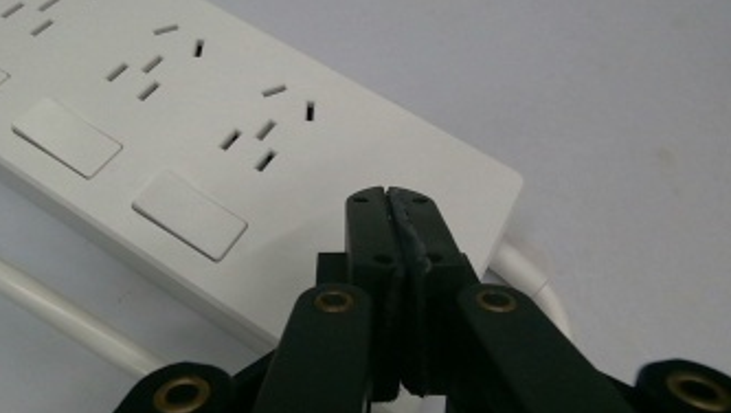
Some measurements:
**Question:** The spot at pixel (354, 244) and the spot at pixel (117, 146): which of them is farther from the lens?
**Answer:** The spot at pixel (117, 146).

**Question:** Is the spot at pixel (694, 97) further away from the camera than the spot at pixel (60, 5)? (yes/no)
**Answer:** Yes.

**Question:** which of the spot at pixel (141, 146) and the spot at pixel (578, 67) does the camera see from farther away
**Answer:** The spot at pixel (578, 67).

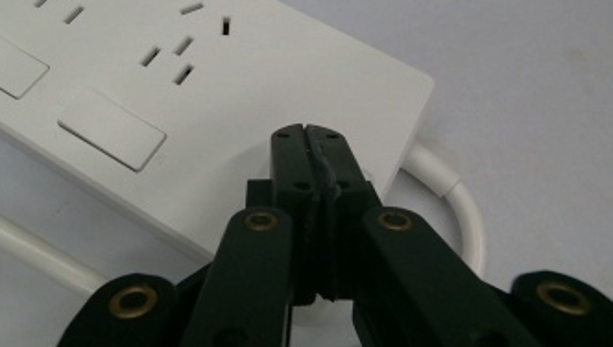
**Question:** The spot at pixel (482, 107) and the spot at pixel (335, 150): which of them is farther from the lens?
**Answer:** The spot at pixel (482, 107).

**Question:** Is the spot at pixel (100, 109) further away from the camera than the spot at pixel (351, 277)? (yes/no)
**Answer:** Yes.

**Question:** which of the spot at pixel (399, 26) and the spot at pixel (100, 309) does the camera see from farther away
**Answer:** The spot at pixel (399, 26).

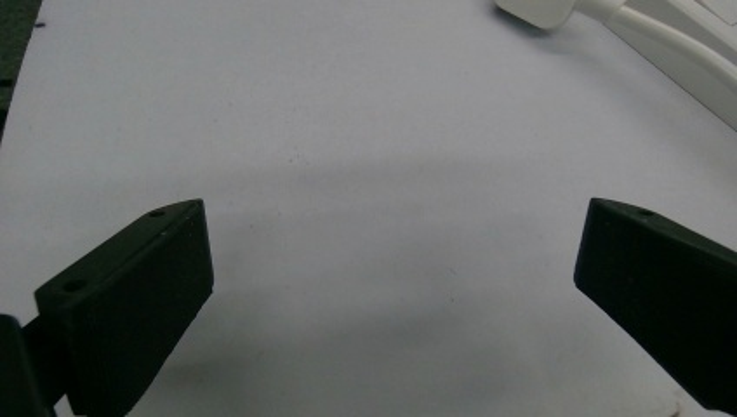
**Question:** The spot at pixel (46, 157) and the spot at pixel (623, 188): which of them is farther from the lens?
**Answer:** The spot at pixel (623, 188).

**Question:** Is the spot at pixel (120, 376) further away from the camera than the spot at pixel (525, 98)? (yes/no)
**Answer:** No.

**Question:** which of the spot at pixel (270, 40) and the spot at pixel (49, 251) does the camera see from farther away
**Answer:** The spot at pixel (270, 40).

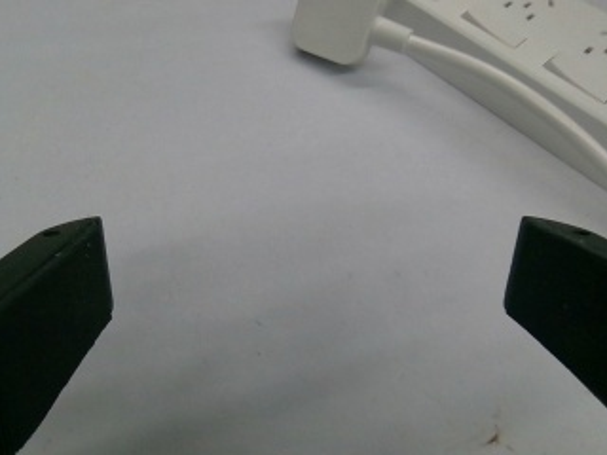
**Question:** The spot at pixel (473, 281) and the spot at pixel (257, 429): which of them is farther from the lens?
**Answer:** The spot at pixel (473, 281).

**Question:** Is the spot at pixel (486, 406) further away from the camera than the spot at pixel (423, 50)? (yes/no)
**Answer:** No.

